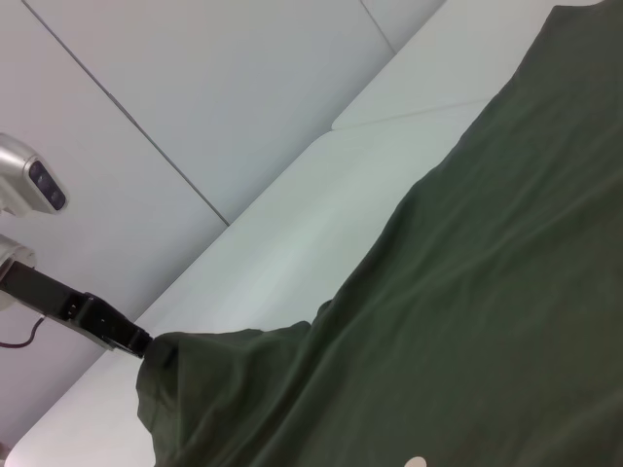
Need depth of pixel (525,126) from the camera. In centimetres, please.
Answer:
Roughly 48.2 centimetres from the viewpoint.
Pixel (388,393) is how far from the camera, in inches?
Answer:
13.7 inches.
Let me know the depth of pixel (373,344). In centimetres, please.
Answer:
Looks like 38.5 centimetres.
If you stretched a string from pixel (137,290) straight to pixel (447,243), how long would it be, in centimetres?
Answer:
Approximately 50.1 centimetres.
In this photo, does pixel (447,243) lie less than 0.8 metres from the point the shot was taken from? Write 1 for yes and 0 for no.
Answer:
1
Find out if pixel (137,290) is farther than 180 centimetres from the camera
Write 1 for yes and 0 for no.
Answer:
0
